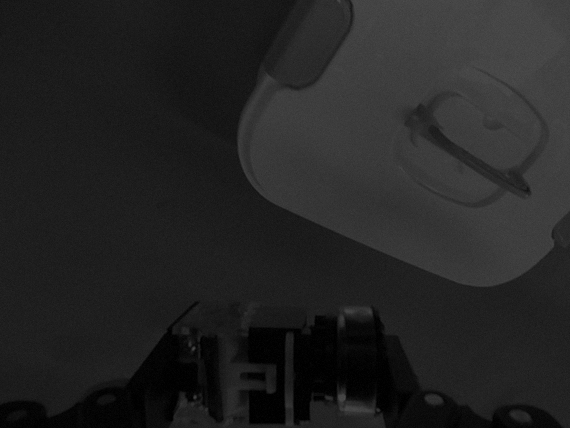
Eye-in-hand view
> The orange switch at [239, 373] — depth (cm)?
13.5
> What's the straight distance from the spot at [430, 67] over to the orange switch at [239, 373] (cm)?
24.4
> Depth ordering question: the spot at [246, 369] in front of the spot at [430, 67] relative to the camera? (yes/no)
yes
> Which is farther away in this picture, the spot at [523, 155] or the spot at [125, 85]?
spot at [125, 85]
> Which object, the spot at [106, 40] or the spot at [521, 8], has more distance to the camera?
spot at [106, 40]
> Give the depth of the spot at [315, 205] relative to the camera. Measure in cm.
34.6
